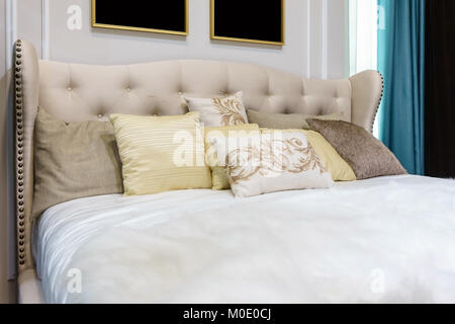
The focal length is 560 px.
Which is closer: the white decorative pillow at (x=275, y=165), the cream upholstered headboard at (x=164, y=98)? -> the white decorative pillow
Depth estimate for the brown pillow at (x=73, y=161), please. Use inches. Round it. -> approx. 105 inches
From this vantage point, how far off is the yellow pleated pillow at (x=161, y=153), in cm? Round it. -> approx. 265 centimeters
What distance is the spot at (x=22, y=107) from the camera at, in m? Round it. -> approx. 2.79 meters
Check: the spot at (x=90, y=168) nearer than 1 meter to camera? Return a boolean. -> false
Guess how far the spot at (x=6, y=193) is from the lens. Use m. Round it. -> approx. 2.99 meters
